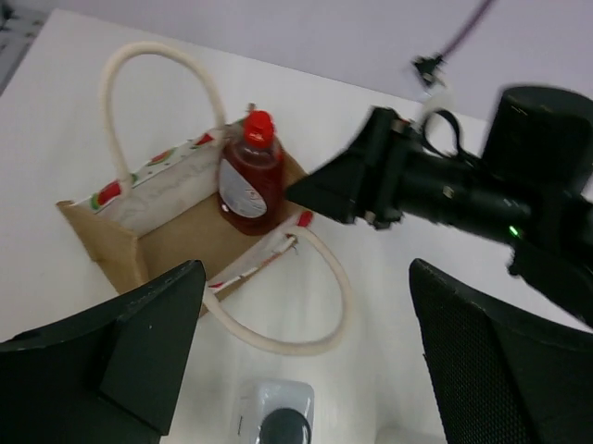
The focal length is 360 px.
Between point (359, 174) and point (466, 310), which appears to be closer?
point (466, 310)

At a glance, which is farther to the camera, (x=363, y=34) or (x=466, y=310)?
(x=363, y=34)

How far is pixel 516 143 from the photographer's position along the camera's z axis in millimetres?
244

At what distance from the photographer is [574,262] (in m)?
0.229

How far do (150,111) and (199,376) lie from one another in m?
0.386

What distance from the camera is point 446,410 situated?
0.361 feet

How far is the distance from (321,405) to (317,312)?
0.111 metres

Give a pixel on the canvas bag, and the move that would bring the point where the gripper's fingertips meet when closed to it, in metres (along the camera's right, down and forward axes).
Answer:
(167,237), offset (-0.173, 0.000, 0.314)

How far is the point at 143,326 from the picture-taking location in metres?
0.096

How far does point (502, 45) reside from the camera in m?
0.586

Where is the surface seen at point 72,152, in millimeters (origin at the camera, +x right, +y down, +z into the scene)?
(-309, -95, 484)

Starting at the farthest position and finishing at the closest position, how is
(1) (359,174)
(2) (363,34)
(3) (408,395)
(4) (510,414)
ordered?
(2) (363,34) > (3) (408,395) > (1) (359,174) > (4) (510,414)

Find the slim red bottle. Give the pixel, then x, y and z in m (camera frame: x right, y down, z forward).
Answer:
[251,177], at (-0.051, -0.047, 0.370)

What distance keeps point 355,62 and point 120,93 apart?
0.391m

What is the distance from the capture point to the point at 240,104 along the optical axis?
596mm

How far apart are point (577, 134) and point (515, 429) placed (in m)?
0.218

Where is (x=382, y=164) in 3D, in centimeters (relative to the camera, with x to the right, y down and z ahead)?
(6.7, -4.9, 30.1)

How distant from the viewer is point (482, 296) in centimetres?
10.3

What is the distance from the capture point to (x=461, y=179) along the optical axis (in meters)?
0.286
